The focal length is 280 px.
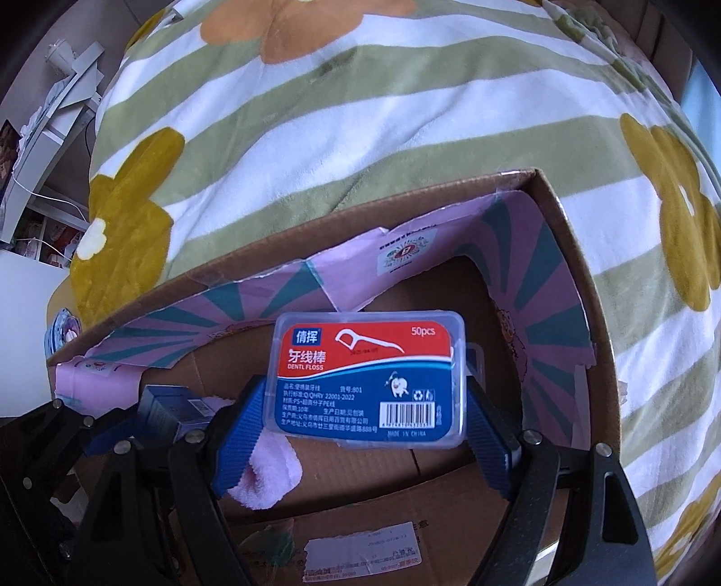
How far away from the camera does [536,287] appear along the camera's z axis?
0.113 m

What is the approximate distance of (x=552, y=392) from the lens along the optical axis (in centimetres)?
11.8

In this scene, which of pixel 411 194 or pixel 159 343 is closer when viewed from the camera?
pixel 411 194

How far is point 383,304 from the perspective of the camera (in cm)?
17.6

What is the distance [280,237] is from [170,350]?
13.5cm

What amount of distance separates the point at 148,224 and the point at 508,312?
0.317m

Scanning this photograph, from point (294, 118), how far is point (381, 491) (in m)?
0.300

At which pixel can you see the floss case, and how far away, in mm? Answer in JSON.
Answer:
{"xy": [367, 381], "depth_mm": 95}

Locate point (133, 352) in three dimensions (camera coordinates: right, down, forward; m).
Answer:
(-0.140, 0.027, 0.126)

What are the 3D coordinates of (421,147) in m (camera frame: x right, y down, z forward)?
(0.047, -0.124, 0.185)

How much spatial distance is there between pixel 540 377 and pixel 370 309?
0.113m

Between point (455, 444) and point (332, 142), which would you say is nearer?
point (455, 444)

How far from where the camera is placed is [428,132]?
18.5cm

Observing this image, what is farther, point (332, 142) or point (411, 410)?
point (332, 142)

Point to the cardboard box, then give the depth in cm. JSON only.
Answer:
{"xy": [581, 280], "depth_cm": 8.2}

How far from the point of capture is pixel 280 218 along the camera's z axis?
19.5cm

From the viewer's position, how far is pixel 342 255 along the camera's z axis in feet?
0.328

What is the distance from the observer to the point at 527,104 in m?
0.169

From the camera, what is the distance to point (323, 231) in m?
0.089
